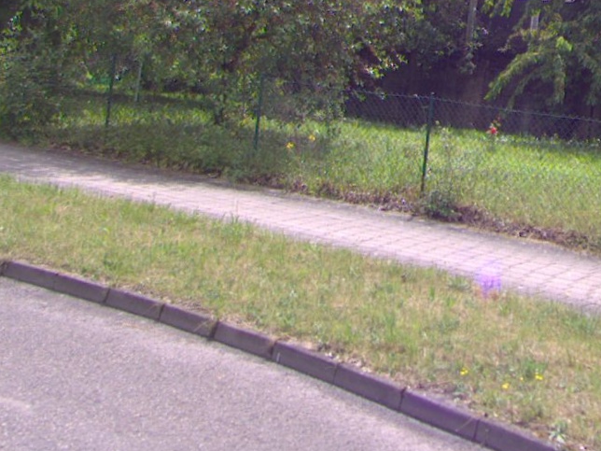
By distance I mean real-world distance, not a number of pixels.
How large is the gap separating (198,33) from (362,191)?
3.03 meters

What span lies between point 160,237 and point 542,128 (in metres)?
18.3

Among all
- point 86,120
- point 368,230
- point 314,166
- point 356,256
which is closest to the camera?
point 356,256

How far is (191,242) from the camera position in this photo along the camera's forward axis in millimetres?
7624

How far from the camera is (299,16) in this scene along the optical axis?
13.0 meters

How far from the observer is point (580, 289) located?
7.04 m

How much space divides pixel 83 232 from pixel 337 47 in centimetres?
707

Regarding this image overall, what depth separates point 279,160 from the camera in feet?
38.5

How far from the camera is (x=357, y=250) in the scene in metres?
7.66

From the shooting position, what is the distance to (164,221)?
830 centimetres

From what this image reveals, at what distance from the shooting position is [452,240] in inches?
347

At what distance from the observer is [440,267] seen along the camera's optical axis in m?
7.07

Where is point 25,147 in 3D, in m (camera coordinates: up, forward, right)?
(1.03, 13.02, -3.52)

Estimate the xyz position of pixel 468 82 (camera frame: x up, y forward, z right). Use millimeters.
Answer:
(3834, 25298, 4689)

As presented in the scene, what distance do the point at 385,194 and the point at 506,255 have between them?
2.68m

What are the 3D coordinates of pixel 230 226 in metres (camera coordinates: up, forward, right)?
(0.00, 8.02, -0.55)

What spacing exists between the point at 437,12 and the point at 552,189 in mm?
14777

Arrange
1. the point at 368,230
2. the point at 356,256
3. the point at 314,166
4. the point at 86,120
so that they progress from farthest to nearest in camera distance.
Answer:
the point at 86,120 → the point at 314,166 → the point at 368,230 → the point at 356,256

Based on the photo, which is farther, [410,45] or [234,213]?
[410,45]

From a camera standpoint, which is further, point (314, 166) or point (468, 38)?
point (468, 38)

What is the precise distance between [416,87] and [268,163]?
49.9ft

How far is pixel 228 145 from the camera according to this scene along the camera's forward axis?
12.2m
